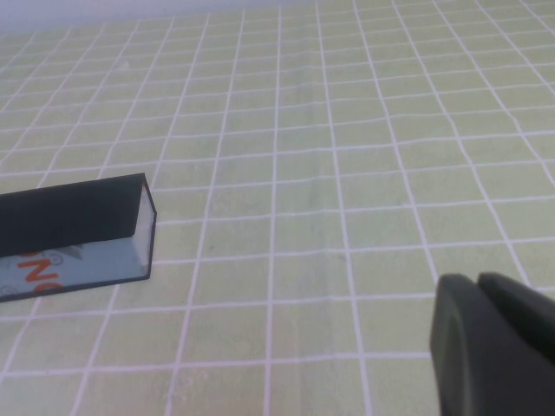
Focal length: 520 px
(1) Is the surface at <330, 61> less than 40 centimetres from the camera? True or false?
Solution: False.
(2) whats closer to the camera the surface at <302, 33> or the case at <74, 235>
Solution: The case at <74, 235>.
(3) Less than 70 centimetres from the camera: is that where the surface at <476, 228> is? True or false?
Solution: True.
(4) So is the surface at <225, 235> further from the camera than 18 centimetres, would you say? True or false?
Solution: True.
